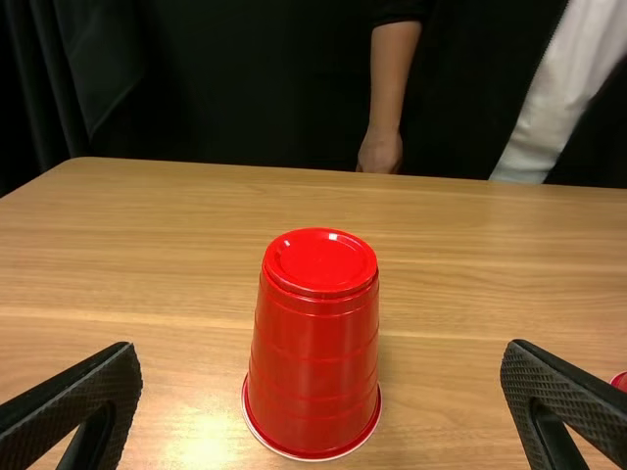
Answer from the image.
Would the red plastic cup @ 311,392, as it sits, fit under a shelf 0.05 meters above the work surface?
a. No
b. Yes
a
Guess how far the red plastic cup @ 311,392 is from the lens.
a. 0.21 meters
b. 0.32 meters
a
